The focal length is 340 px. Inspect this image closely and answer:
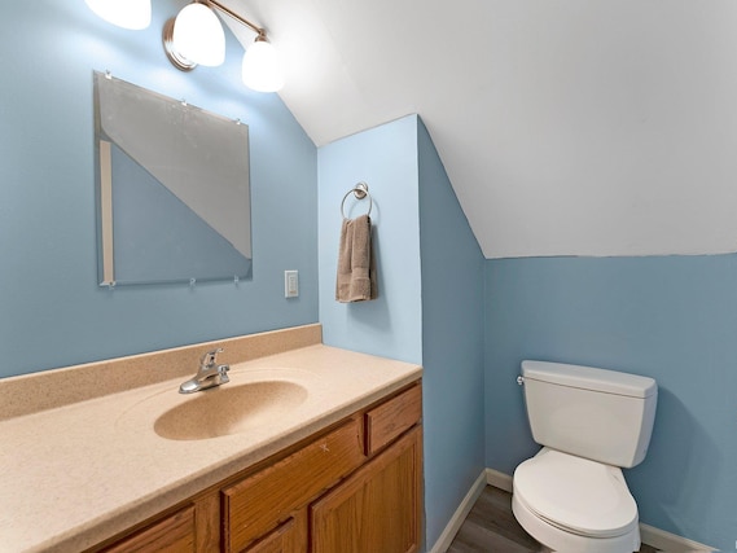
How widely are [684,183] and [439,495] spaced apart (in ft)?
5.05

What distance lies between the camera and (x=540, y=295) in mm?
1782

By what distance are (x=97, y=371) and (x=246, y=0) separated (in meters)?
1.41

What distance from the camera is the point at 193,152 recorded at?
3.97 feet

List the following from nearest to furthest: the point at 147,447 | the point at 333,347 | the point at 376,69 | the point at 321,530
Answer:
the point at 147,447, the point at 321,530, the point at 376,69, the point at 333,347

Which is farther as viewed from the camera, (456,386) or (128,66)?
(456,386)

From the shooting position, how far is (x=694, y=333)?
1.47 metres

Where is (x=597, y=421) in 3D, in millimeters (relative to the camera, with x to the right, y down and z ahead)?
(967, 616, 1478)

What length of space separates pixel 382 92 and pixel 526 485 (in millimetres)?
1616

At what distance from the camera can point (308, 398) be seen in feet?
3.23

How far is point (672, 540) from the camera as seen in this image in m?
1.51

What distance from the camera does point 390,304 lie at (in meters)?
1.40

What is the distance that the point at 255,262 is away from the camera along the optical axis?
140cm

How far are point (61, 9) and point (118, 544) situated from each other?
1343 millimetres

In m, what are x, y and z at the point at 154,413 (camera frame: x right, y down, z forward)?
(-0.58, 0.37, 0.88)

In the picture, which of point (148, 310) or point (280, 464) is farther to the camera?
point (148, 310)

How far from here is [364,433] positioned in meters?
1.03

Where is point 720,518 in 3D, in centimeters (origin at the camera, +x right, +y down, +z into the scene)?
(142, 98, 144)

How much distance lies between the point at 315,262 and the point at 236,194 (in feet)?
1.60

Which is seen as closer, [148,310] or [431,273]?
[148,310]

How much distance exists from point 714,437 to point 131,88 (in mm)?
2550

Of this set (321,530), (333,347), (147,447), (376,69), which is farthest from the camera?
(333,347)

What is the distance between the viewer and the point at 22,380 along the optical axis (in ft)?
2.74
